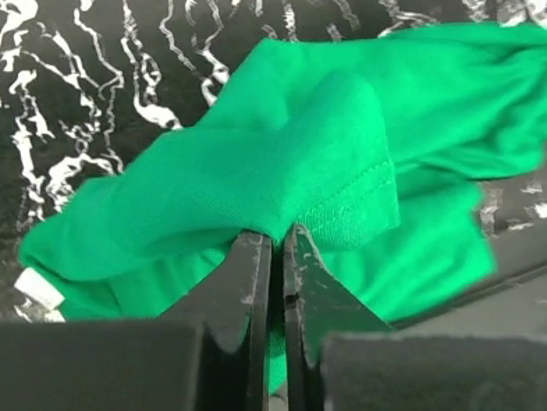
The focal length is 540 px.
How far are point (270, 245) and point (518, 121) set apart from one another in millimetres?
412

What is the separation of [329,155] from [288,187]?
0.02m

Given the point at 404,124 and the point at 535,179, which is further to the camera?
the point at 535,179

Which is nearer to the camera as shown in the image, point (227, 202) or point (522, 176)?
point (227, 202)

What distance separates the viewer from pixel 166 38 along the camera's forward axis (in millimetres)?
436

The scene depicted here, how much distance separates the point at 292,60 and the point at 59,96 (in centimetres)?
18.2

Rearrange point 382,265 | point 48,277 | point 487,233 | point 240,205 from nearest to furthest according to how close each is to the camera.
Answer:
point 240,205
point 48,277
point 382,265
point 487,233

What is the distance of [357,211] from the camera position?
0.526ft

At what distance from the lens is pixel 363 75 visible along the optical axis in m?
0.44

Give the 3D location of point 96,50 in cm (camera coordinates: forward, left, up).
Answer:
(42.3, 13.9, 12.2)

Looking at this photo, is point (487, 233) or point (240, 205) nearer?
point (240, 205)

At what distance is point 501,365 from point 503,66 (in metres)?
0.50

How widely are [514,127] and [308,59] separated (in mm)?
191

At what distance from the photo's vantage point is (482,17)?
1.630 feet

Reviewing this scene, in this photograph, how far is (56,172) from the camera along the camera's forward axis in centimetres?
40.4

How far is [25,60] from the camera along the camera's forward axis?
41.2cm

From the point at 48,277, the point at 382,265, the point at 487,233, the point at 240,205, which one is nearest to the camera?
the point at 240,205

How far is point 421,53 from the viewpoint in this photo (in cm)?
45.3

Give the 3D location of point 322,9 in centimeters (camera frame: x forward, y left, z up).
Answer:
(46.6, -4.3, 17.3)

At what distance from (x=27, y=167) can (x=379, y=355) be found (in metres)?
0.41

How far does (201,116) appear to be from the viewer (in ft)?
1.41

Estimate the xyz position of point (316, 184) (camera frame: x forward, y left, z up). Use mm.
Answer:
(148, -12, 6)

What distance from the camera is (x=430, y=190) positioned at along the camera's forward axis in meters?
0.44
